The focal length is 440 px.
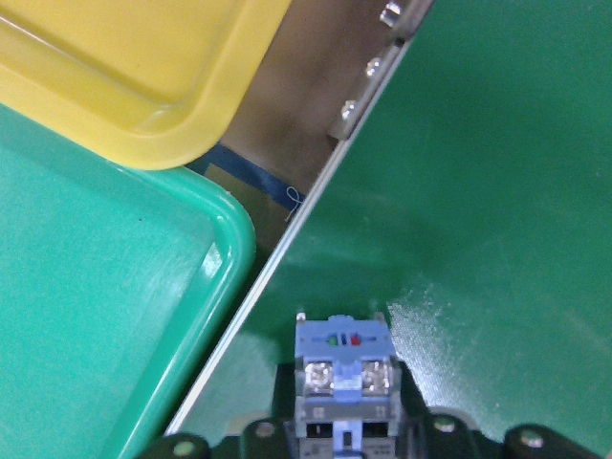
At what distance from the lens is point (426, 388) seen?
0.163m

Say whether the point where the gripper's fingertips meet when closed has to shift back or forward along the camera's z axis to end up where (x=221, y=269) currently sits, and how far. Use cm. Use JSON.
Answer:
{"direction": "forward", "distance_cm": 3.9}

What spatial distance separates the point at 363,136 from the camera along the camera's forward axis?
0.449 feet

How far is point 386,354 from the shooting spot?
132mm

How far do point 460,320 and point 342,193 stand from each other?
0.062 m

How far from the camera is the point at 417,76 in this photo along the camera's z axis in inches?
5.20

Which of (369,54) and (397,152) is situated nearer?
(397,152)

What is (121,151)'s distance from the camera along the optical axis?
17.6cm

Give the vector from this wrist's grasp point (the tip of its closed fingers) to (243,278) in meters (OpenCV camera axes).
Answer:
(-0.041, -0.036, 0.039)

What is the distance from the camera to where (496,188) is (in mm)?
143

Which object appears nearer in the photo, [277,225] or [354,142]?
[354,142]

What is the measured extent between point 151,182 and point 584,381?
18.5 centimetres

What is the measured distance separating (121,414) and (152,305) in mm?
68

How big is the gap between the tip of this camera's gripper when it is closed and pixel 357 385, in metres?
0.034

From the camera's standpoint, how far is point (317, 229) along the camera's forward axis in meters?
0.145

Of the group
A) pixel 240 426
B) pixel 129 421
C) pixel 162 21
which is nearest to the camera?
pixel 240 426

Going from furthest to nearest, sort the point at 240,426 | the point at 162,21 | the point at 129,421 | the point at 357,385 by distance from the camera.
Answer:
the point at 129,421 > the point at 162,21 > the point at 240,426 > the point at 357,385

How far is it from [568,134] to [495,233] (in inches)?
1.48

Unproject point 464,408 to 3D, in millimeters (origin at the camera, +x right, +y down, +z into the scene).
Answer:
(58, 67, 165)

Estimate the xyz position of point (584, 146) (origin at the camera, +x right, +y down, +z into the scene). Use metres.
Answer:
(0.087, -0.026, 0.139)

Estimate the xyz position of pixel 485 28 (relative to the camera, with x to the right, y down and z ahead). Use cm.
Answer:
(5.1, -5.9, 12.9)

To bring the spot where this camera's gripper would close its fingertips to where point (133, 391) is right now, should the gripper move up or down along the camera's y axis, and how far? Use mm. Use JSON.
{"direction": "down", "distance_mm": 29}

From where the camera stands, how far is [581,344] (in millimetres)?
158

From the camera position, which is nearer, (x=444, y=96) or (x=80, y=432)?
(x=444, y=96)

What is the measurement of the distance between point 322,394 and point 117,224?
13.6cm

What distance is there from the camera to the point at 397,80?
0.434ft
